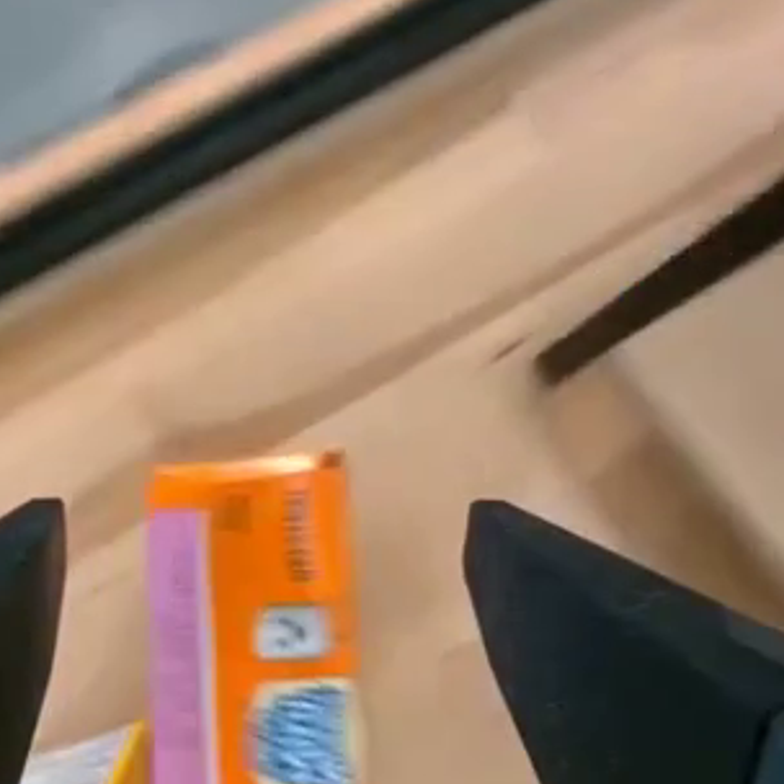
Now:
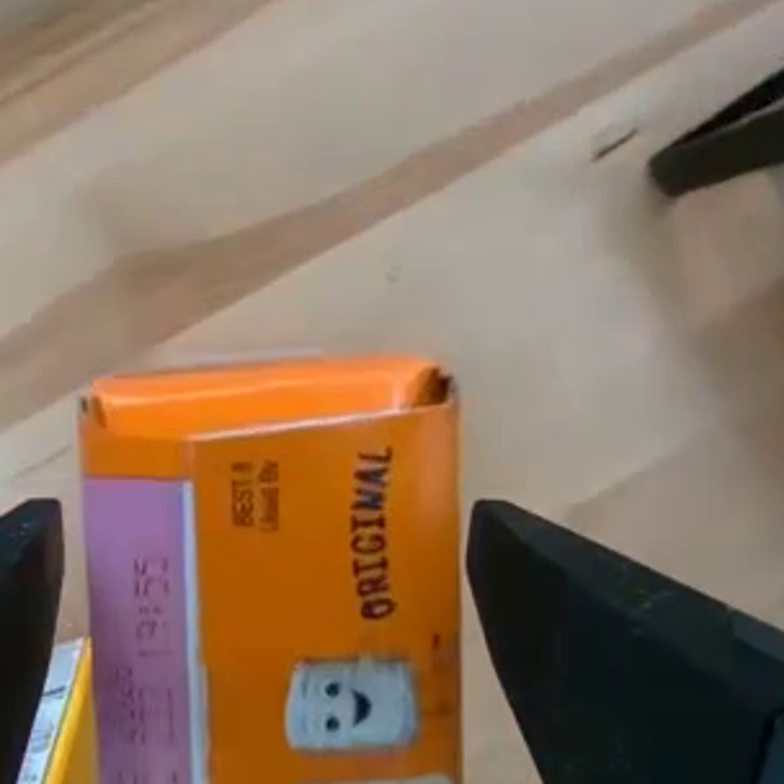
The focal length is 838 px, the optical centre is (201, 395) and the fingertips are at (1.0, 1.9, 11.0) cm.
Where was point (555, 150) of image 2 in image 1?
[465, 355]
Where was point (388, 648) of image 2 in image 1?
[315, 598]
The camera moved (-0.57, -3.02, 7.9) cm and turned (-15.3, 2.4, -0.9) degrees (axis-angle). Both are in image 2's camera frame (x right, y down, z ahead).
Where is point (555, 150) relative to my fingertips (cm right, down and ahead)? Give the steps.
In image 1: (465, 355)
Lens distortion: small
Corrected for the turn = (465, 355) rotated by (15.3, -2.4, 0.9) degrees = (441, 128)
Disparity in x = 441 - 555 = -114 px
Pixels from centre = 441 - 201 = 240 px
Depth = (focal length × move right - pixels from centre × move ahead) / disparity = (838 × (-0.57) - 240 × 7.9) / (-114) = (-477.66 - 1896) / (-114) = -2373.66 / (-114) = 20.8 cm
Right of the camera = (x - centre x) × depth / focal length = (555 - 201) × 20.8 / 838 = 8.8 cm
Down from the camera = (y - centre y) × depth / focal length = (150 - 395) × 20.8 / 838 = -6.1 cm
From the fingertips = (right, down, depth) - fingertips = (8.8, -6.1, 20.8) - (1.0, 1.9, 11.0) = (7.8, -8.0, 9.8) cm
Between the fingers? no
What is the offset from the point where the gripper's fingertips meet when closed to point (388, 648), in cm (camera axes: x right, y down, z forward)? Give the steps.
In image 1: (315, 598)
Lens distortion: small
Corrected for the turn = (315, 598) rotated by (15.3, -2.4, 0.9) degrees = (275, 371)
Disparity in y = 371 - 648 = -277 px
Pixels from centre = 371 - 395 = -24 px
Depth = (focal length × move down - pixels from centre × move ahead) / disparity = (838 × (-3.02) - (-24) × 7.9) / (-277) = (-2530.76 - (-189.6)) / (-277) = -2341.16 / (-277) = 8.5 cm
Right of the camera = (x - centre x) × depth / focal length = (388 - 201) × 8.5 / 838 = 1.9 cm
Down from the camera = (y - centre y) × depth / focal length = (648 - 395) × 8.5 / 838 = 2.6 cm
From the fingertips = (right, down, depth) - fingertips = (1.9, 2.6, 8.5) - (1.0, 1.9, 11.0) = (0.9, 0.7, -2.5) cm
Between the fingers? maybe
